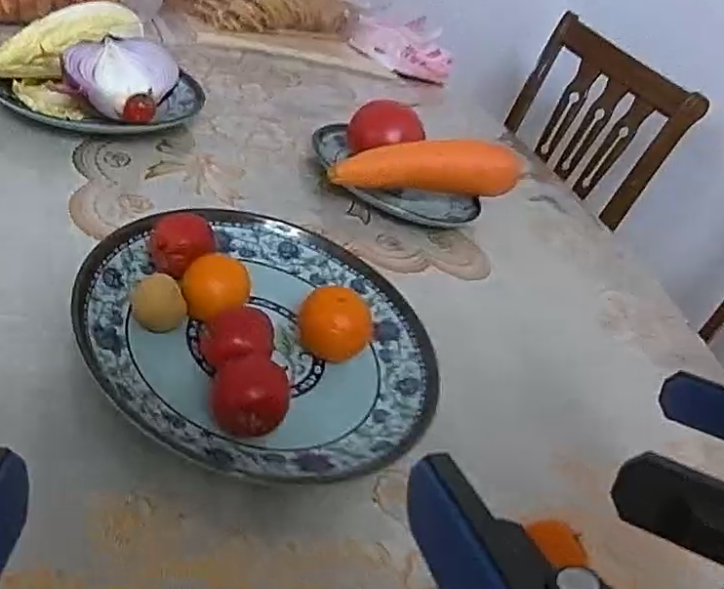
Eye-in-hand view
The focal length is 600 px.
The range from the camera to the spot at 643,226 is 132.9 cm.
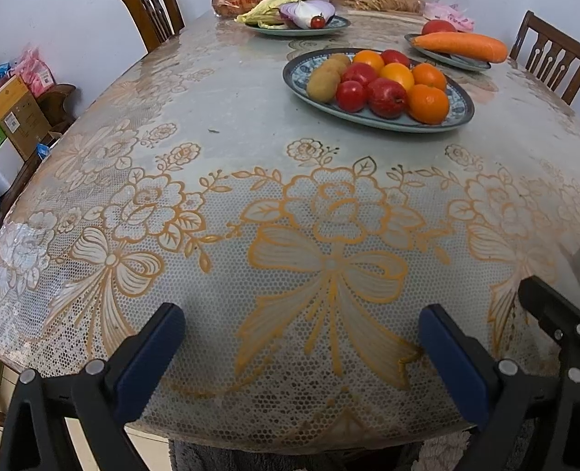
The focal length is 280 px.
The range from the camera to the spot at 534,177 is 16.6 cm.
